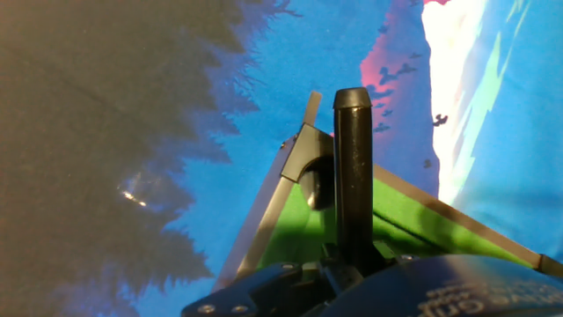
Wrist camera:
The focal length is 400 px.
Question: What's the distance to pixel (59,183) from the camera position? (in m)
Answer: Approx. 0.286 m.

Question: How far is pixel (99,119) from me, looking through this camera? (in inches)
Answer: Approx. 11.7 in.

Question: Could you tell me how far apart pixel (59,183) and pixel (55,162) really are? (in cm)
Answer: Approx. 1.5 cm.

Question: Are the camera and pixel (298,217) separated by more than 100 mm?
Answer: Yes.

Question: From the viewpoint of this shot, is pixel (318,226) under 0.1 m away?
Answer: No.

